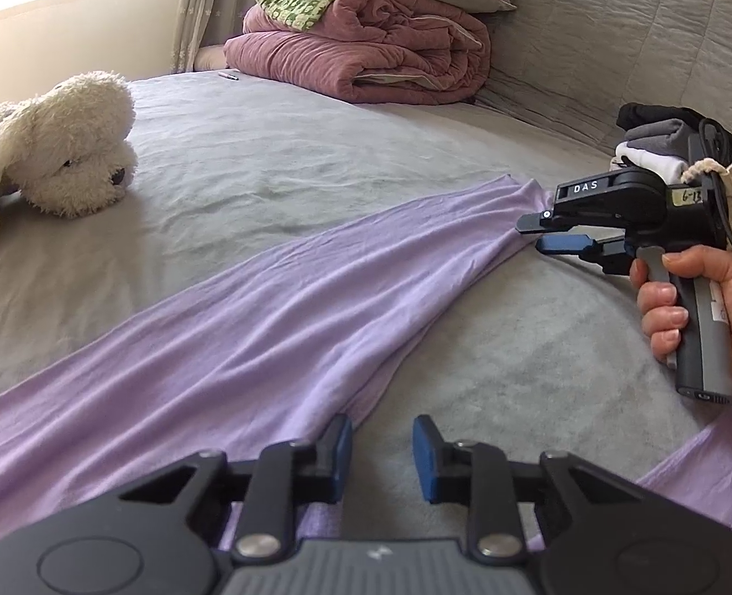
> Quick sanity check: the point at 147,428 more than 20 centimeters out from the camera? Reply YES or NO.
NO
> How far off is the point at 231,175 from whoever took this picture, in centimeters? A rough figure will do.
Close to 37 centimeters.
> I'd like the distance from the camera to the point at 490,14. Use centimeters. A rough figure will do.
Around 95 centimeters.
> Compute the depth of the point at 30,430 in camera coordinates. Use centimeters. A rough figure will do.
12 centimeters.
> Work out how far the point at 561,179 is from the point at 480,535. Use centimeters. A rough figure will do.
Around 61 centimeters.
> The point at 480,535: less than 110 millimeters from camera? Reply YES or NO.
YES
